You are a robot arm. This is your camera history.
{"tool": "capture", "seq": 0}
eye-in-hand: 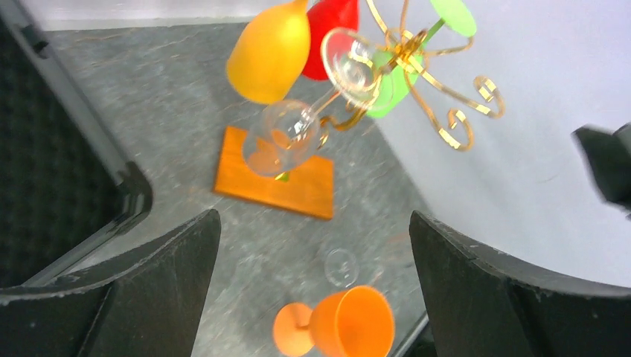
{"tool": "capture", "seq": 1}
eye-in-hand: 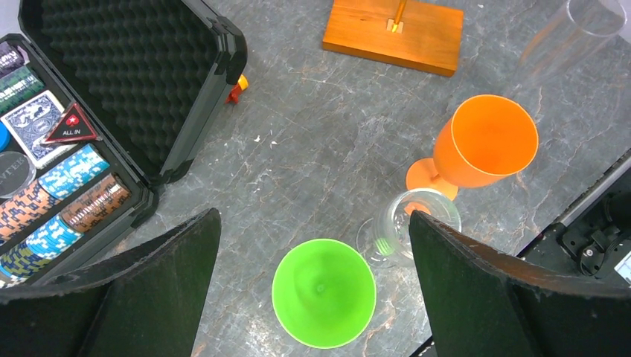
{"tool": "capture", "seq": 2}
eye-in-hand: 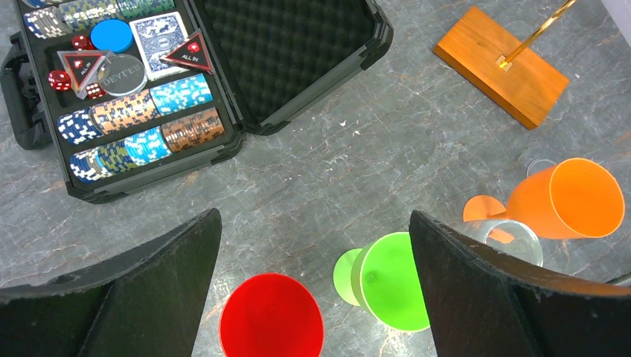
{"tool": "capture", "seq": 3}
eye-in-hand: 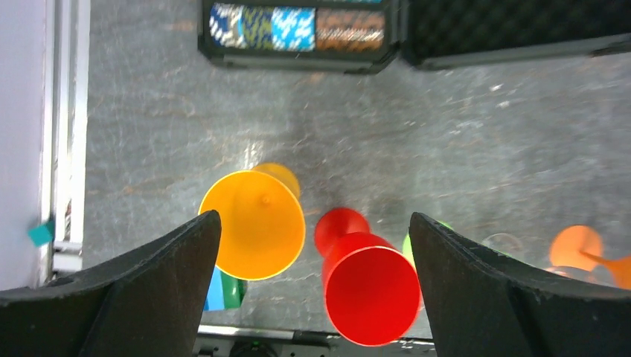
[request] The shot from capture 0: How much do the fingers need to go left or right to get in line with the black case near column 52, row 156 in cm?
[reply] left: 23.2
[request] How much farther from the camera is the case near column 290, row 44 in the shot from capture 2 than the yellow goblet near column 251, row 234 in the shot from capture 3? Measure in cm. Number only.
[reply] 13.8
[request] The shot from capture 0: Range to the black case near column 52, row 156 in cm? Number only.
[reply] 27.8
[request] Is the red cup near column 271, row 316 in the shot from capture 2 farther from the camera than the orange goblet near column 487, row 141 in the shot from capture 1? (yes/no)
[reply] no
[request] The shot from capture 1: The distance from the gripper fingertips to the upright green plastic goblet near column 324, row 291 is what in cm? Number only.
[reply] 22.9
